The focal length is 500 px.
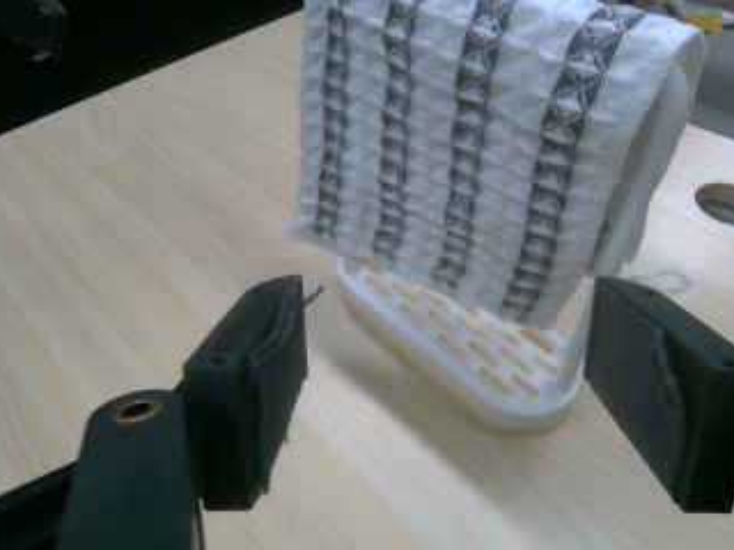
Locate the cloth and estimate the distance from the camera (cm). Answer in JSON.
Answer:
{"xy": [478, 138], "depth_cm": 17.4}

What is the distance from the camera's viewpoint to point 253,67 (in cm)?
55.4

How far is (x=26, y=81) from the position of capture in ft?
3.206

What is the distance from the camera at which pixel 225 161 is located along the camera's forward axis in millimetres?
445

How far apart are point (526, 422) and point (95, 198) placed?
1.246ft

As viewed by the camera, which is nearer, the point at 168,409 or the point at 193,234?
the point at 168,409

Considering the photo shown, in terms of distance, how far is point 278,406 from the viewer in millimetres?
81

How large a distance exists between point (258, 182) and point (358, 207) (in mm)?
209

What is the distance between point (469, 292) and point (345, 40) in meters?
0.119

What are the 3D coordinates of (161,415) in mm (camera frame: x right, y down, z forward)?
(-26, 18, 65)

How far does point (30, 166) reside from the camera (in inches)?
18.28

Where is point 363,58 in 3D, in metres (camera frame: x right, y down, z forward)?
(-0.001, -0.084, 0.194)

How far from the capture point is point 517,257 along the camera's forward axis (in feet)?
0.640

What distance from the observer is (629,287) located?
0.089 meters

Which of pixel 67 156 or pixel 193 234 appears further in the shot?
pixel 67 156

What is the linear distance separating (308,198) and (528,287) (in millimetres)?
115

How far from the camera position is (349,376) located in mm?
291

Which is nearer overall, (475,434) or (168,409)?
(168,409)
